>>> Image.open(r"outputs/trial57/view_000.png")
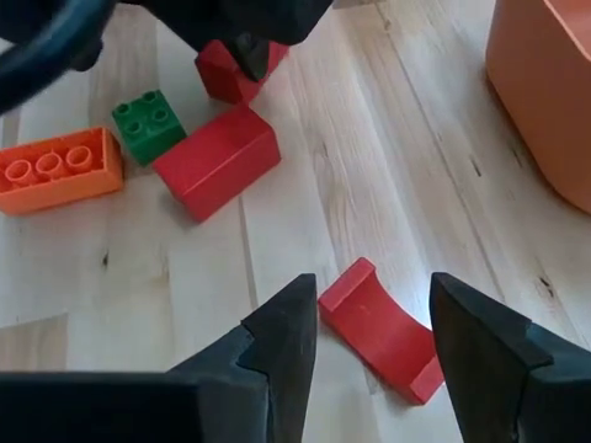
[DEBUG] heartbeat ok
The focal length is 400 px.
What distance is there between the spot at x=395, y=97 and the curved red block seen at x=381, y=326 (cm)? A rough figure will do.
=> around 15 centimeters
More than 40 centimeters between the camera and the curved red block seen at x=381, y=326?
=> no
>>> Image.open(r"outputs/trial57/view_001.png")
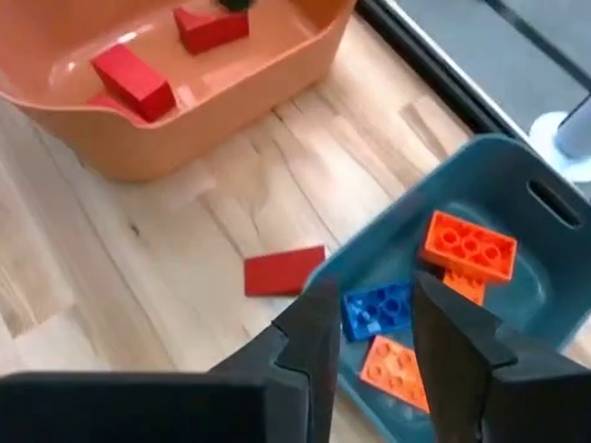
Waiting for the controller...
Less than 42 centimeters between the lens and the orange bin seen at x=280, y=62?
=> yes
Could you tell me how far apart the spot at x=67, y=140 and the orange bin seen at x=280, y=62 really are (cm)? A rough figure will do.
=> around 15 centimeters
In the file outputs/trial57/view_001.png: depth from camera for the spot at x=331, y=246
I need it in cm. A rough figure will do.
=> around 32 centimeters
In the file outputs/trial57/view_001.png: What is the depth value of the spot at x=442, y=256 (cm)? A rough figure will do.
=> around 28 centimeters
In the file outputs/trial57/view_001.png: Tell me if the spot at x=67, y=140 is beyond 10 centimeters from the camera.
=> yes
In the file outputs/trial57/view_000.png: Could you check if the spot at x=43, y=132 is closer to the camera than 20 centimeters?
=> no
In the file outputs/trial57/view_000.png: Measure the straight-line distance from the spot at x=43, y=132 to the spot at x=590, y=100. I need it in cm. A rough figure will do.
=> around 31 centimeters
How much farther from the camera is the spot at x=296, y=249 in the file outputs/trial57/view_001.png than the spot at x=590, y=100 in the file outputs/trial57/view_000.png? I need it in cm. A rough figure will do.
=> 15 centimeters
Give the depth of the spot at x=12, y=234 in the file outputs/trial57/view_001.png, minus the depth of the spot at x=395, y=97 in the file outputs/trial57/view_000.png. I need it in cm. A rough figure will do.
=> 6 centimeters
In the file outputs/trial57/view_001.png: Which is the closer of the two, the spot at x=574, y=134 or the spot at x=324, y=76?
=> the spot at x=324, y=76
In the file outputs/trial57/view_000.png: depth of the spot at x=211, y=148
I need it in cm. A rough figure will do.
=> around 21 centimeters
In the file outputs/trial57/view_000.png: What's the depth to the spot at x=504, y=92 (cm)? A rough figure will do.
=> around 23 centimeters
